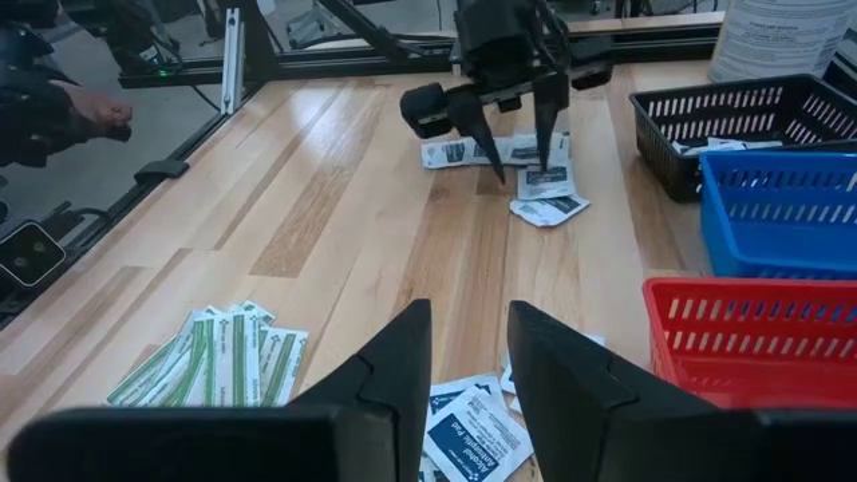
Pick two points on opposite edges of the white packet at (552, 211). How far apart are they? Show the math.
True size ≈ 5.6 cm
Opposite edges: (516, 214), (583, 209)
Size in the image = √((583 - 516)² + (214 - 209)²) = 67 px
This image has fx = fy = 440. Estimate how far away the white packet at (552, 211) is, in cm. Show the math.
Distance = focal length · true size / size in the image = 440 · 5.6 / 67 = 36.8 cm
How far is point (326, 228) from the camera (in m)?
0.394
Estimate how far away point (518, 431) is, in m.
0.237
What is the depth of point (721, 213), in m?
0.261
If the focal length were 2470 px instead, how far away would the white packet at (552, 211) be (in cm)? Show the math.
Distance = focal length · true size / size in the image = 2470 · 5.6 / 67 = 206.4 cm
